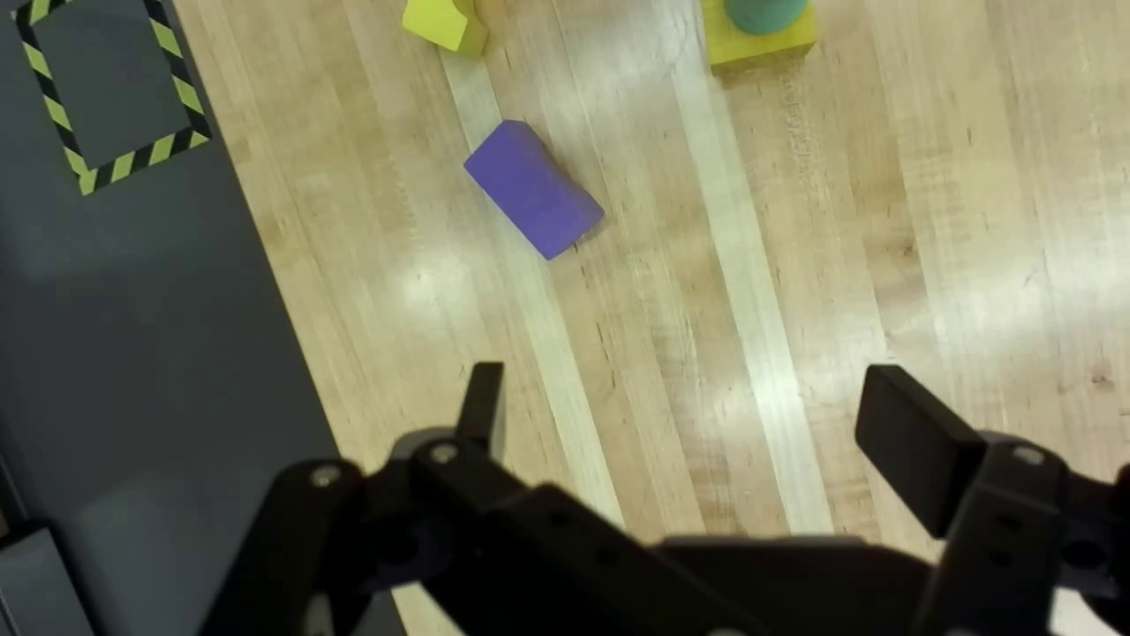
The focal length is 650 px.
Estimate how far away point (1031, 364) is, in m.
0.361
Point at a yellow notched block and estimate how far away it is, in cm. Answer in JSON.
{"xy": [735, 47], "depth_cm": 31.5}
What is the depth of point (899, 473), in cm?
14.2
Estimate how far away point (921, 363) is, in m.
0.376
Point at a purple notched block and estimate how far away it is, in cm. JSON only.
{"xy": [551, 208], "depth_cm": 36.8}
